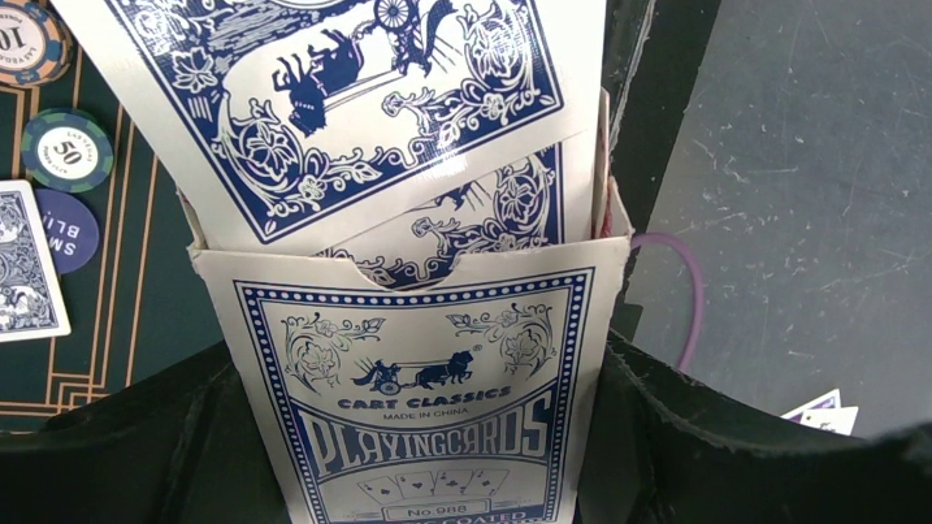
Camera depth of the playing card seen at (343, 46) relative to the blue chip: closer.
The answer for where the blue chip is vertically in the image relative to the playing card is down.
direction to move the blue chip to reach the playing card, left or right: right
